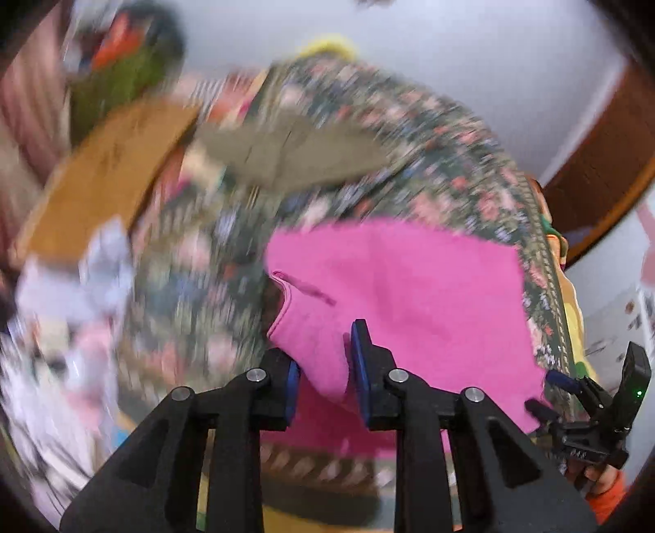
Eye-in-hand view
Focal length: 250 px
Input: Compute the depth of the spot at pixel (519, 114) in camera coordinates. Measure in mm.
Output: Close to 1226 mm.
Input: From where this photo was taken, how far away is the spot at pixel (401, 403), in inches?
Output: It's roughly 2.7 in from the lens.
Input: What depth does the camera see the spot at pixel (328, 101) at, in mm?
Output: I'd say 521 mm.
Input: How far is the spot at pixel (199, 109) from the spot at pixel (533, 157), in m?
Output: roughly 2.471 m
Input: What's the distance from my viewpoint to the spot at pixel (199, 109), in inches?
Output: 20.1 in.
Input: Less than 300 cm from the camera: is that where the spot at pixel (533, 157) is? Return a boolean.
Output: True
